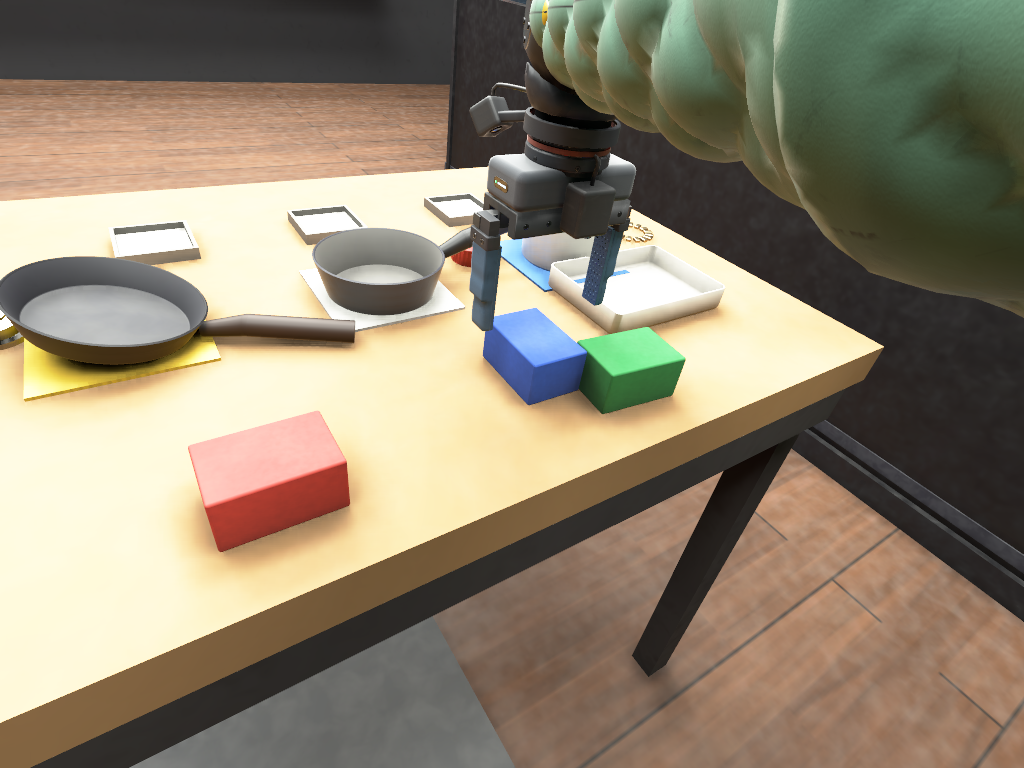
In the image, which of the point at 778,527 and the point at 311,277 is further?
the point at 778,527

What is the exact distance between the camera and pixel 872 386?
5.026ft

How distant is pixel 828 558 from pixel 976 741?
42.9 centimetres

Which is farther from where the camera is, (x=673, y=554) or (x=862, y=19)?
(x=673, y=554)

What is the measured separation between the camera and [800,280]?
162.6 cm

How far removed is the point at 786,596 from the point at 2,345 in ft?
4.837

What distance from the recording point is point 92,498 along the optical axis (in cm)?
37.6

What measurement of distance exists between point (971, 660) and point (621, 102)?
63.27 inches

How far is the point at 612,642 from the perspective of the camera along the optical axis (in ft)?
3.898

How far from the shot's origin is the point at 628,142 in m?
2.034

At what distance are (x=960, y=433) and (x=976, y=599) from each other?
411 mm

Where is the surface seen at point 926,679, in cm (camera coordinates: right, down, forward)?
(88.6, 63.1, 120.7)

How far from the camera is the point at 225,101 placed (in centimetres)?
416.1

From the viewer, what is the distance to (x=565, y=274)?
0.704 metres

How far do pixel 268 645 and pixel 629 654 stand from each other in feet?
3.263

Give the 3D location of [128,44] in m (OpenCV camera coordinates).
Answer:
(-2.836, -2.510, 4.177)

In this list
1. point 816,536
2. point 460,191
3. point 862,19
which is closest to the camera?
point 862,19

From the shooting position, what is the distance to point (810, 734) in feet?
3.570

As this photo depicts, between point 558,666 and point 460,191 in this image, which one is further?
point 558,666

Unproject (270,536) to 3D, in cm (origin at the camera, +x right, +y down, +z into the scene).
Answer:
(-15.8, 10.0, 36.9)

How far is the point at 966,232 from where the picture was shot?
7.2cm

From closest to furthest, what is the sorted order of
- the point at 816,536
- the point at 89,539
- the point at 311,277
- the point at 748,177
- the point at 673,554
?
1. the point at 89,539
2. the point at 311,277
3. the point at 673,554
4. the point at 816,536
5. the point at 748,177

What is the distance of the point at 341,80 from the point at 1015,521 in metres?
5.557
